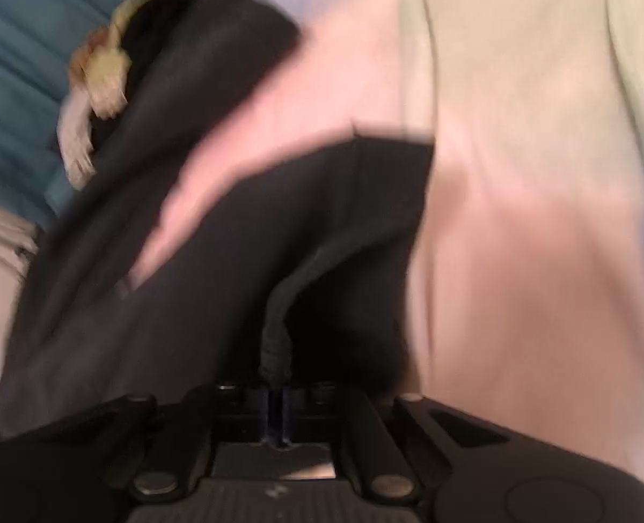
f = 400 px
Tell me the distance between the camera and point (441,95). Give it in centimeters.
Answer:
20.8 cm or so.
Please give distance of point (577,100) from point (11,111). Give it in centimeters.
Answer:
Roughly 153.9 cm.
Please tell me the depth of point (11,111) as seen from the camera. Give it in centimeters.
Answer:
101.3 cm.
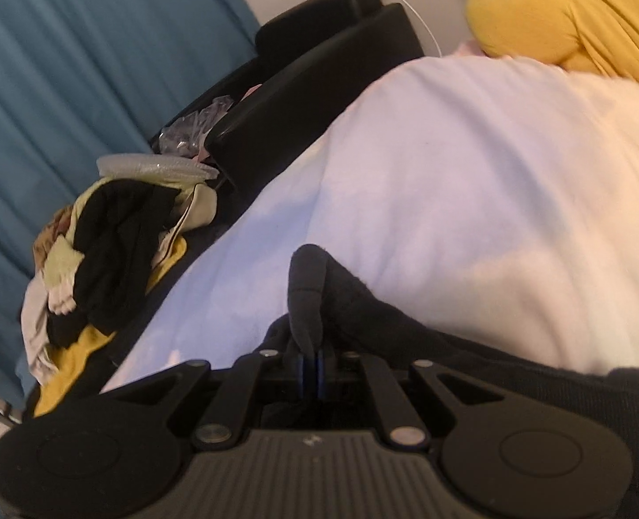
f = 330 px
Tell me the distance between the camera and point (551,84). Give it in centimeters.
Answer:
20.0 cm or so.
Please give distance of point (429,71) from point (551,84). Give it in centimeters.
Answer:
Roughly 13.5 cm.
Please tell me the depth of point (563,117) as seen from the camera. Give it in centimeters.
Answer:
17.4 cm.
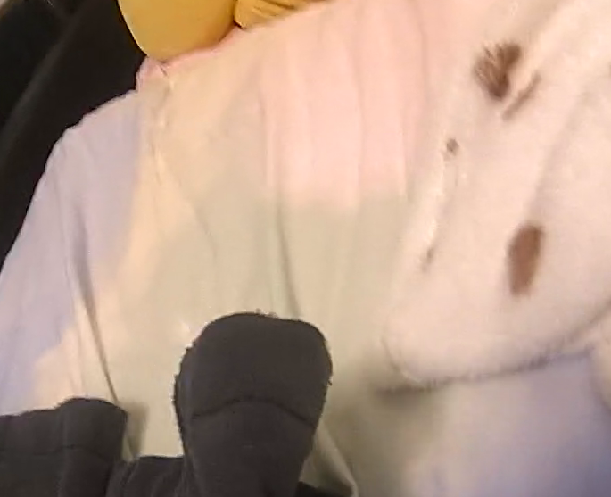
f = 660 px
Tell me the distance between the camera and point (606,175). Give it in centimeters.
Answer:
18.5 cm or so.
Please give distance of point (380,372) from point (101,62). Give it in centimeters.
Answer:
Roughly 96.6 cm.
Please tell me the depth of point (380,372) as seen from the camera. Give it in centimeters.
Answer:
23.5 cm.
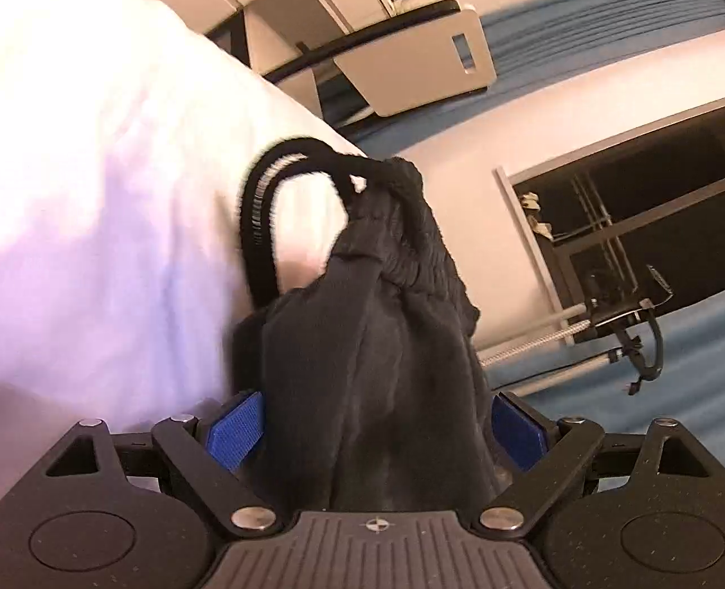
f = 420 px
Tell me the distance between the camera and point (129,394). Give it in centimeters.
Answer:
13.5 cm or so.
Please give distance of point (68,252) from point (129,394). Give it in centimeters.
Answer:
Roughly 5.7 cm.
Please tell me the depth of point (576,155) as seen from the camera. Give it in centimeters.
Answer:
142.6 cm.
